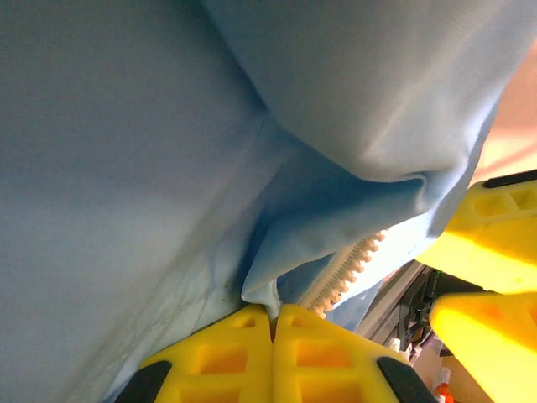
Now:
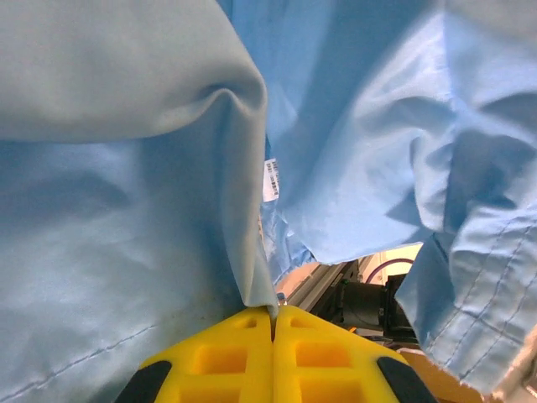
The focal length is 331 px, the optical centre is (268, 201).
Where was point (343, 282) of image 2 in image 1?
[435, 272]
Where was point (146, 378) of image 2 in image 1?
on the gripper
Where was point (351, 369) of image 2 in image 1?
on the gripper
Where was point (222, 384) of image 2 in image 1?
on the gripper
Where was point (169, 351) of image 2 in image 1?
on the gripper
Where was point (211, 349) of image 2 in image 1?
on the gripper
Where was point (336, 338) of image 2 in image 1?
on the gripper
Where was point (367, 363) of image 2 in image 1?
on the gripper
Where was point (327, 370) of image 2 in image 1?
on the gripper
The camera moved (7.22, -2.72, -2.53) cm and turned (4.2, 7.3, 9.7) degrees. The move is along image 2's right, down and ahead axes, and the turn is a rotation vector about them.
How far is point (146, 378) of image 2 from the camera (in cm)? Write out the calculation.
In image 1: it moves with the camera, so can't triangulate
Estimated depth ≈ 5.9 cm
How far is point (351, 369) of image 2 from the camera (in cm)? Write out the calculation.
In image 1: it moves with the camera, so can't triangulate
Estimated depth ≈ 6.0 cm
